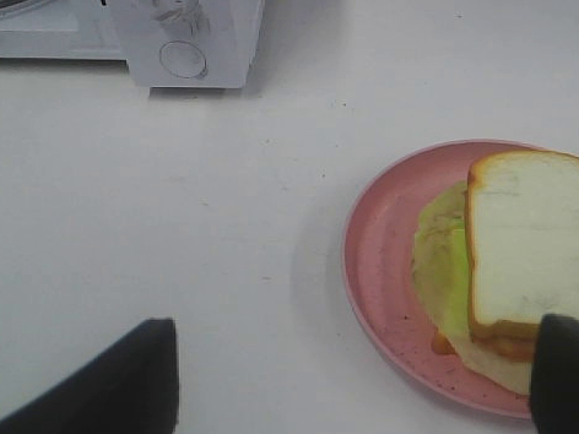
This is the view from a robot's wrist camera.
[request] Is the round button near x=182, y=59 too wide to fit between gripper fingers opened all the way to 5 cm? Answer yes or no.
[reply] no
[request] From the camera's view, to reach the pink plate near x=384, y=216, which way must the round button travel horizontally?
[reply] right
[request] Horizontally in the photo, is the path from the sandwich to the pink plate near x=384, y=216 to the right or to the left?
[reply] left
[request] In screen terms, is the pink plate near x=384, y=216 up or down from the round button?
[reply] down
